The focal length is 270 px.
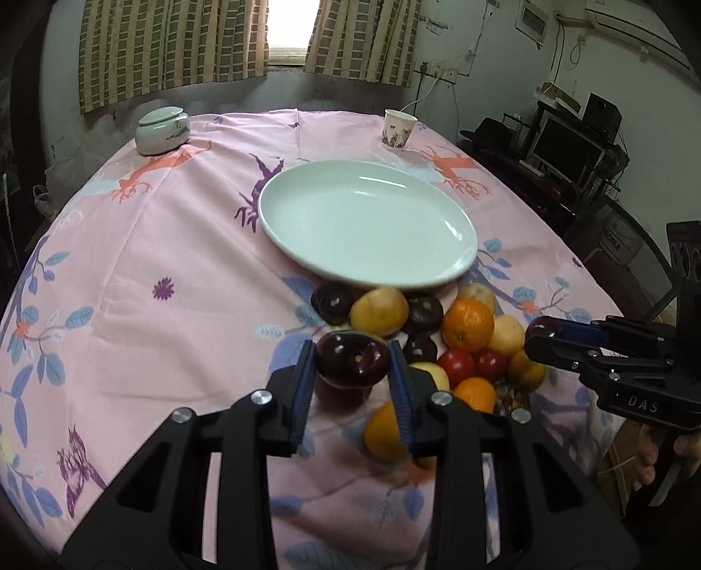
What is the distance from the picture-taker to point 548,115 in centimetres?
103.9

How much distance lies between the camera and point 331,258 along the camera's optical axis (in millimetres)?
266

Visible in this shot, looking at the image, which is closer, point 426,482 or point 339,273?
point 426,482

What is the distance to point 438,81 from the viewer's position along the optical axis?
1051 mm

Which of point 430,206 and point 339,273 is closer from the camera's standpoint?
point 339,273

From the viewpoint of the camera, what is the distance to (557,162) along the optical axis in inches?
42.72

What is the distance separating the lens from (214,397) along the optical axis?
0.161 m

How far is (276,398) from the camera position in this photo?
0.079 meters

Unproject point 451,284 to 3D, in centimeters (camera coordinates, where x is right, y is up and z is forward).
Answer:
(11.0, -0.6, 28.0)

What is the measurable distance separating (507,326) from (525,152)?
1.652 metres

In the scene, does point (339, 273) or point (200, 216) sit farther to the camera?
point (200, 216)

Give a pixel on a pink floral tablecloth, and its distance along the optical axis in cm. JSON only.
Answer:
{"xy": [153, 262], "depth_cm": 23.1}

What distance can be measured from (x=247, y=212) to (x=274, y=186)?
47 mm

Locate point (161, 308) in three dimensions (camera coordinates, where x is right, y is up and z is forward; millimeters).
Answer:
(-171, -27, 200)

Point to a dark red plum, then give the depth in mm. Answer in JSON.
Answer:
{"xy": [351, 358], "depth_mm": 111}

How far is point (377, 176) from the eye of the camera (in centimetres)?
38.7

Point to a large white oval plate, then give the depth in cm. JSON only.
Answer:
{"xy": [368, 219], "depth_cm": 32.7}

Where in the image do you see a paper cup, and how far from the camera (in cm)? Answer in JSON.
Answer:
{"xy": [399, 130], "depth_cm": 50.1}

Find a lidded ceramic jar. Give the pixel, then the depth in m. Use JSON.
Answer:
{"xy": [161, 130], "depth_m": 0.392}

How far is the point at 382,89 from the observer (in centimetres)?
104.4

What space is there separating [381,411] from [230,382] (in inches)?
4.27

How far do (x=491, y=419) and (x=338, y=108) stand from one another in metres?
1.315
